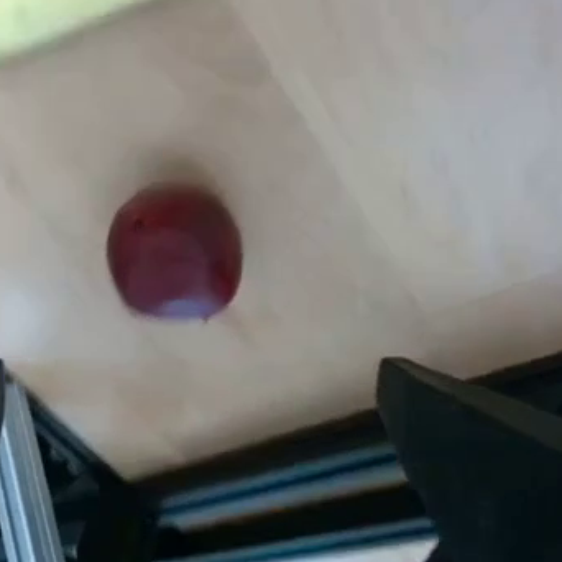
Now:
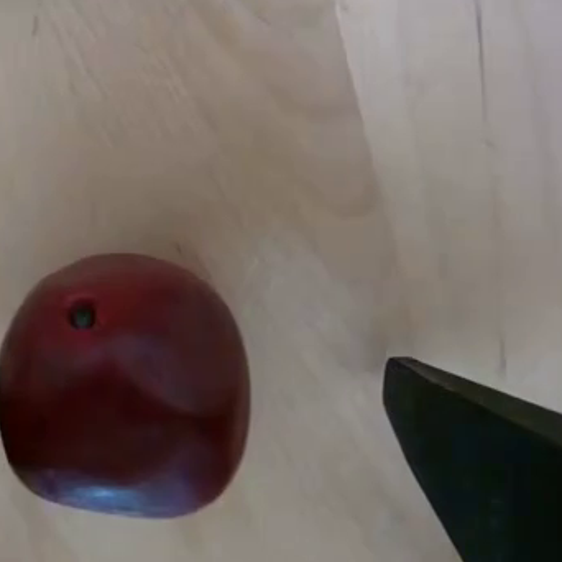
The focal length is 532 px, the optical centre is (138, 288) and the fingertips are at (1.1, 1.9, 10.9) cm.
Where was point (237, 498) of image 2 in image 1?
[265, 308]
